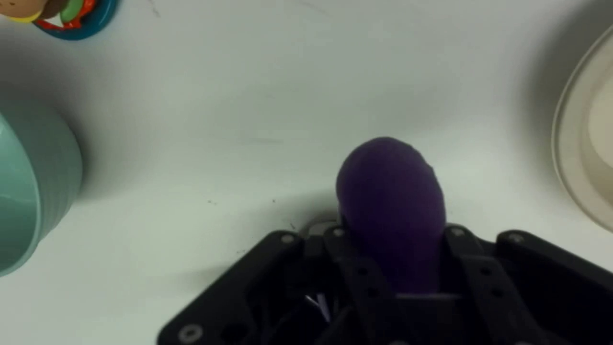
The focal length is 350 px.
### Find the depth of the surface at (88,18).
264 millimeters

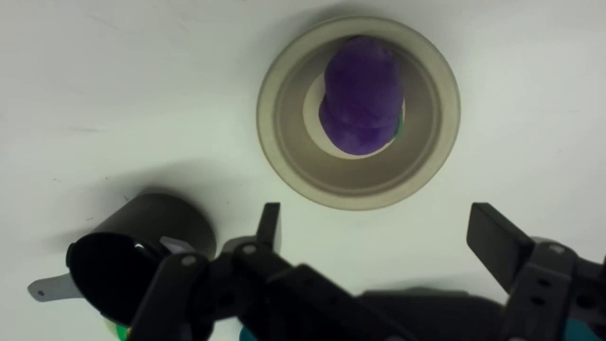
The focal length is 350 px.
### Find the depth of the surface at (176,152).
343 millimeters

